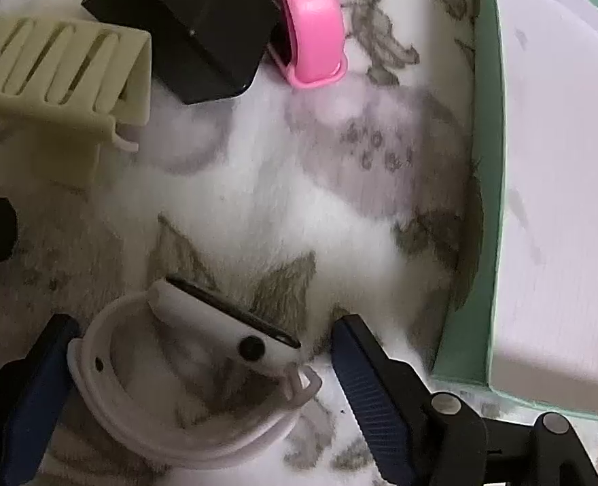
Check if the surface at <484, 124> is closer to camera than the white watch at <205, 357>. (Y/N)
N
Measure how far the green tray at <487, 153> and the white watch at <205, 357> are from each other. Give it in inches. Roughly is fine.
approx. 4 inches
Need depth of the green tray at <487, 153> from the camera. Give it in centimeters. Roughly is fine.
approx. 13 centimeters
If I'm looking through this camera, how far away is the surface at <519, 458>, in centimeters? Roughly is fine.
approx. 7 centimeters
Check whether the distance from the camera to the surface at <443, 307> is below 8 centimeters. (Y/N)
N
